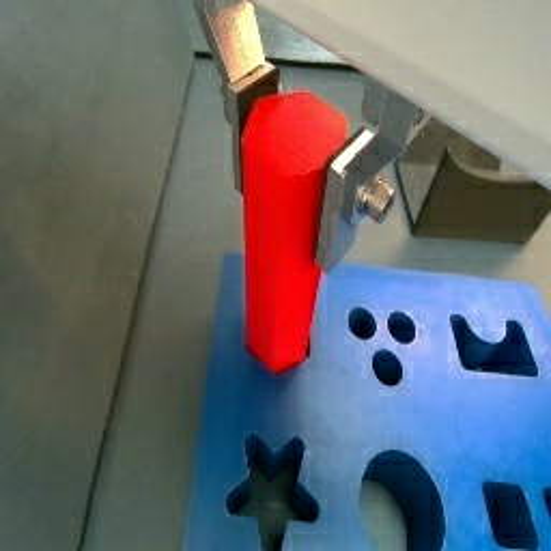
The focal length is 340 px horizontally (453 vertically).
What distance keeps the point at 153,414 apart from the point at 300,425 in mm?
108

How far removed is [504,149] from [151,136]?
0.326 m

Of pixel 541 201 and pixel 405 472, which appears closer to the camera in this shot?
pixel 405 472

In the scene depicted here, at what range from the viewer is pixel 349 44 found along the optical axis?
75 millimetres

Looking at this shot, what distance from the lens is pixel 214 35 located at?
0.119 metres

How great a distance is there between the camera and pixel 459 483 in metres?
0.174

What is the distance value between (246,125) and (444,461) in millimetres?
164

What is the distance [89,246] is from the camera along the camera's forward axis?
241mm

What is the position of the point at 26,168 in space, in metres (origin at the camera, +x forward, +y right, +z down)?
(0.212, -0.154, -0.052)

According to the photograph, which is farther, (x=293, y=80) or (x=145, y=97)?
(x=293, y=80)

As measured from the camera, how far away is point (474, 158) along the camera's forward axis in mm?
365

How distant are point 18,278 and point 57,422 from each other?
6.6cm

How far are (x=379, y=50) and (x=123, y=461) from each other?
8.82 inches

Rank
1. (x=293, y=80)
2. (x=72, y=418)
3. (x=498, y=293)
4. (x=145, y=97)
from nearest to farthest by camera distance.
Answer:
1. (x=72, y=418)
2. (x=498, y=293)
3. (x=145, y=97)
4. (x=293, y=80)

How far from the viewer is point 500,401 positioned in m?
0.197

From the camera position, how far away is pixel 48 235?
0.215m

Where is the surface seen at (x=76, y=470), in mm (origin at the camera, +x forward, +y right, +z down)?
(196, -113, 85)

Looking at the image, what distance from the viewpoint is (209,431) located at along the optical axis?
0.180 m

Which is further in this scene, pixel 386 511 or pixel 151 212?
pixel 151 212

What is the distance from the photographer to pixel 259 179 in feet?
0.396

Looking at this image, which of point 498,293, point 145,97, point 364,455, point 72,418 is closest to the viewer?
point 364,455

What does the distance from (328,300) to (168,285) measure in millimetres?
136

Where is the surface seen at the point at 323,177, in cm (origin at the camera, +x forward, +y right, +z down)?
(11.7, 1.9, -2.6)
